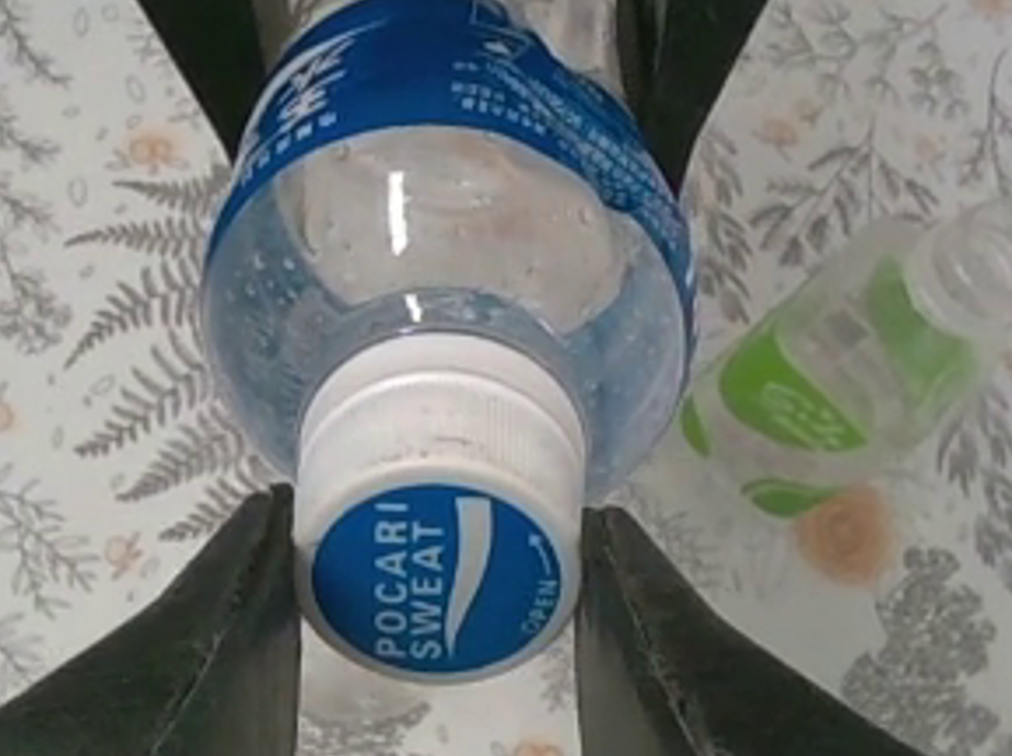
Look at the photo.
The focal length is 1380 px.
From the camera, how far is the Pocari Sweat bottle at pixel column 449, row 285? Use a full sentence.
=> Seen from the camera, the Pocari Sweat bottle at pixel column 449, row 285 lies at a depth of 0.153 meters.
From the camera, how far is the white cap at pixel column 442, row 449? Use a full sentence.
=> Seen from the camera, the white cap at pixel column 442, row 449 lies at a depth of 0.133 meters.
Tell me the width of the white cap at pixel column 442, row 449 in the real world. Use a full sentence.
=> Width-wise, the white cap at pixel column 442, row 449 comes in at 0.028 meters.
